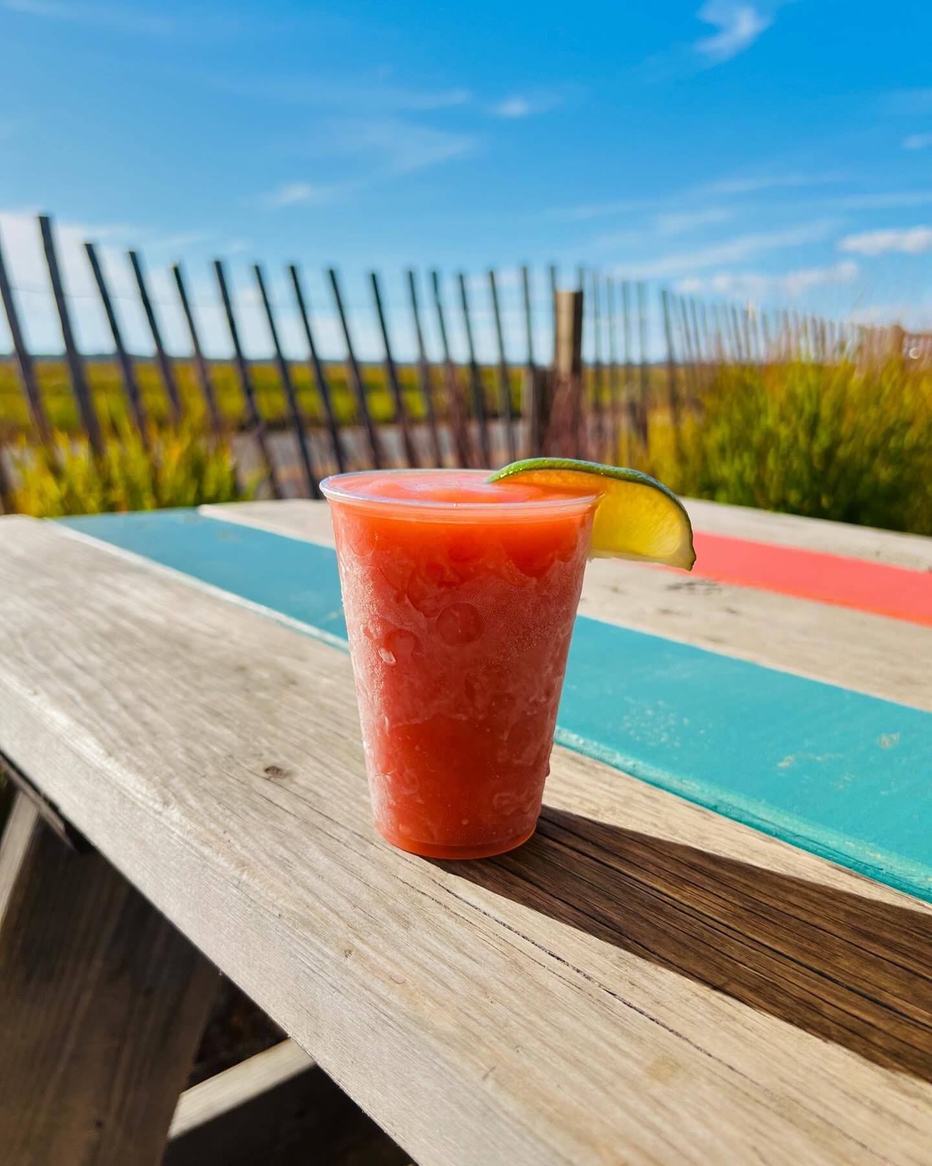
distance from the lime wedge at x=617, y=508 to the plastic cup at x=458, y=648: 0.075 meters
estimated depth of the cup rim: 0.426 meters
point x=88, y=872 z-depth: 0.679 meters
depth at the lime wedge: 0.464 meters
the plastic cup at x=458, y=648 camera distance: 0.437 meters
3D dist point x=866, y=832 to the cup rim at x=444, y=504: 0.179 meters
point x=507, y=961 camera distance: 0.412 meters
